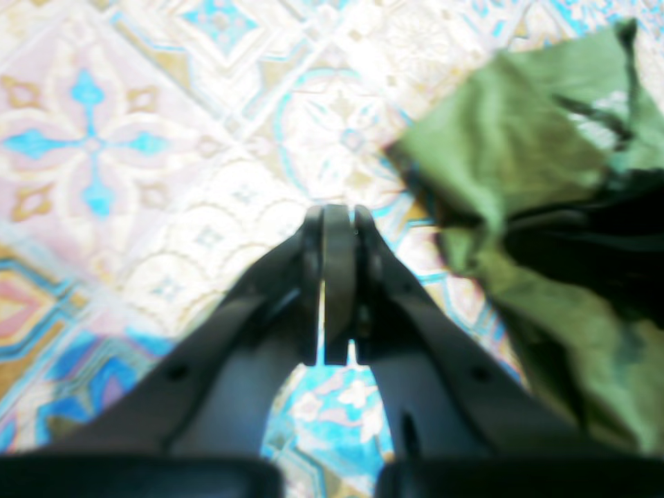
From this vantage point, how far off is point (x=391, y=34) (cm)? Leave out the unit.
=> 23.3
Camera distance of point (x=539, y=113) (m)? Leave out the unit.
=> 0.257
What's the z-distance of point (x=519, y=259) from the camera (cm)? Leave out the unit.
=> 23.2
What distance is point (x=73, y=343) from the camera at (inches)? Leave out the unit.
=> 5.9
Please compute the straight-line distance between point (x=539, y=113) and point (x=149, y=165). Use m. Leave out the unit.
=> 0.248
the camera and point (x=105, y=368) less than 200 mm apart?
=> Yep
